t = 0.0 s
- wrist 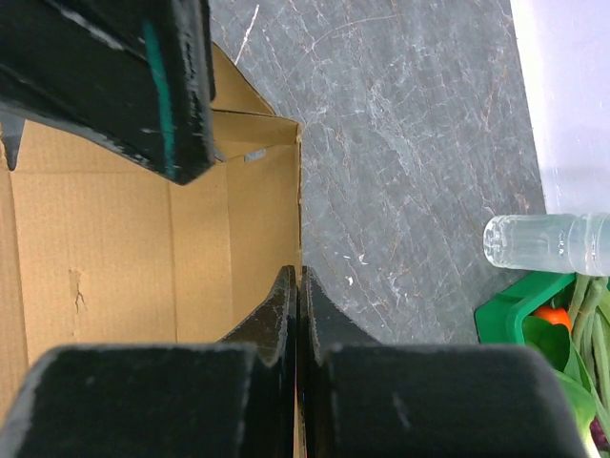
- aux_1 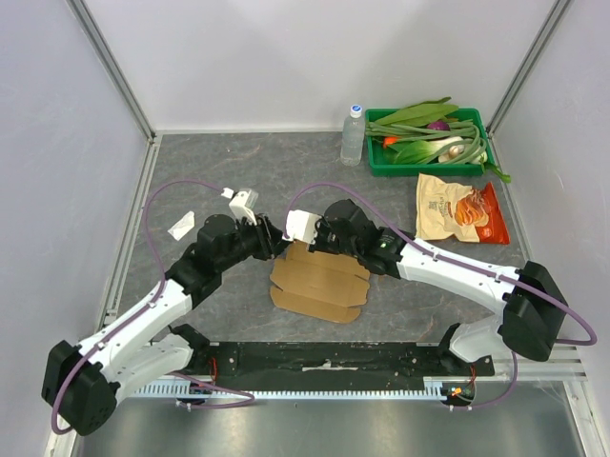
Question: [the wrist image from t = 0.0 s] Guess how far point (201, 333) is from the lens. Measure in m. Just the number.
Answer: 0.282

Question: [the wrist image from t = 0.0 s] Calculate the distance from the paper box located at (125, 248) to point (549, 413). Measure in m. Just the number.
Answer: 0.264

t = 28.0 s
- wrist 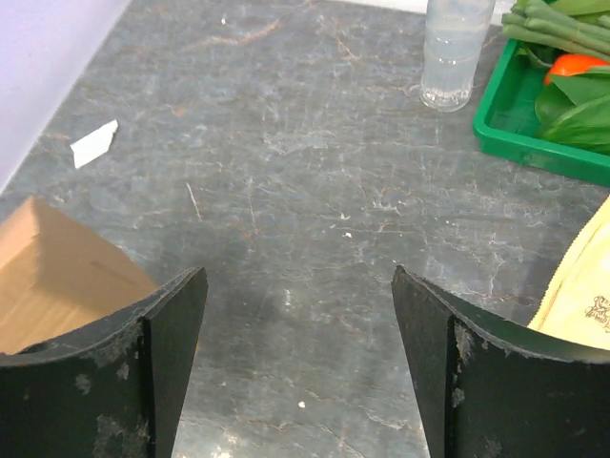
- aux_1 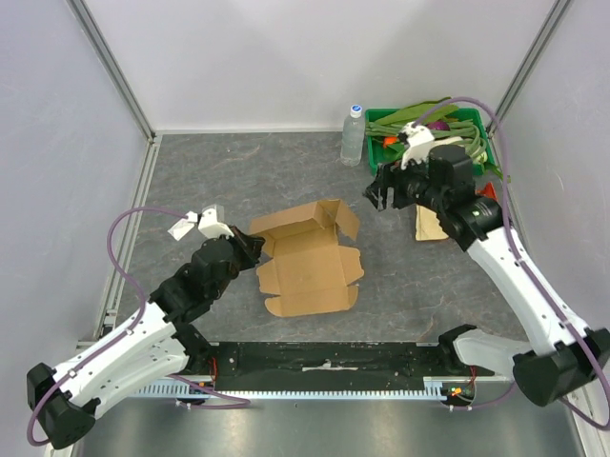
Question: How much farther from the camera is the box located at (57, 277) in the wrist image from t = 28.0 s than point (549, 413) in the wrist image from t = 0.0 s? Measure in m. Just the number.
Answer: 0.172

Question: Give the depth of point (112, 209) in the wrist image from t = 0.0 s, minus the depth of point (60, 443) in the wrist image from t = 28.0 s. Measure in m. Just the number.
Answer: 0.185

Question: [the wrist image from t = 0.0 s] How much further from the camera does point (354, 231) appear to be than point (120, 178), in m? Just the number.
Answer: 0.110

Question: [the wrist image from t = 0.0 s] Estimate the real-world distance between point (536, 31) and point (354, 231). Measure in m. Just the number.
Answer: 0.394

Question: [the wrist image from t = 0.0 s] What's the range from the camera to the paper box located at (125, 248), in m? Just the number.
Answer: 0.253

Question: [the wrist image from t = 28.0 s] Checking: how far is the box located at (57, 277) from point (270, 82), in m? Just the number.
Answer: 0.456

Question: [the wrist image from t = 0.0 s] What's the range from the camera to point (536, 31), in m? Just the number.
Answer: 0.489

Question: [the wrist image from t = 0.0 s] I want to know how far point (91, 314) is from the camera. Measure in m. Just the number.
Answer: 0.244

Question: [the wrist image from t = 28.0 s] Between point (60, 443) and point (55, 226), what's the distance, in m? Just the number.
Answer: 0.229

